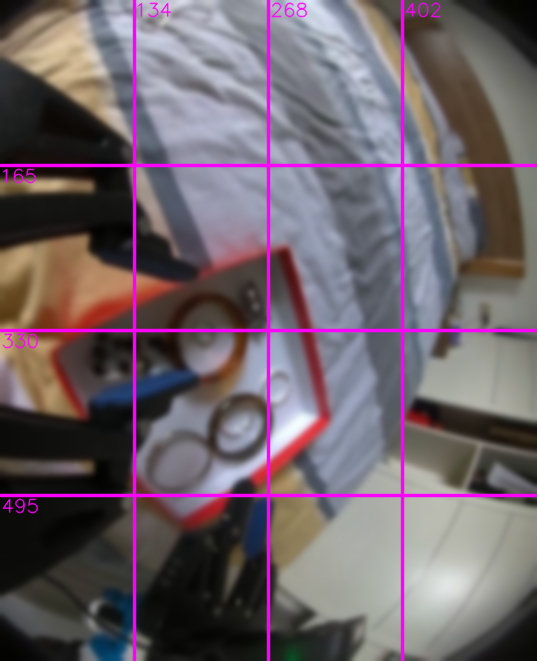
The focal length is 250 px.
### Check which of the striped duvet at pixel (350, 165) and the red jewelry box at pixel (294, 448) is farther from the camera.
the striped duvet

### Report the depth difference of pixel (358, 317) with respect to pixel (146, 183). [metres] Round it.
around 0.19 m

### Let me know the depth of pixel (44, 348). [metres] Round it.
around 0.13 m

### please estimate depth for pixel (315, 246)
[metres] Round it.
around 0.28 m

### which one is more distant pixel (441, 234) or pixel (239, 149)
pixel (441, 234)

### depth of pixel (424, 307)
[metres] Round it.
around 0.59 m

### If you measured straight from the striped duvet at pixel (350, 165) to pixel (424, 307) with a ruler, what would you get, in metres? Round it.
around 0.46 m

